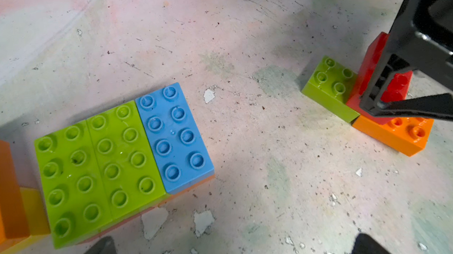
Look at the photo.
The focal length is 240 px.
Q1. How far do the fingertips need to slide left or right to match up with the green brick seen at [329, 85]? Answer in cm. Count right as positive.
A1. 7.7

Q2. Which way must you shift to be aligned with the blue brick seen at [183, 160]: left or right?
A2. left

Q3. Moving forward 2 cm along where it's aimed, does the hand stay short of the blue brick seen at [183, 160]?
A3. yes

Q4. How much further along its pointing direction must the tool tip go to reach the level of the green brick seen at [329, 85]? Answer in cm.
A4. 11.8

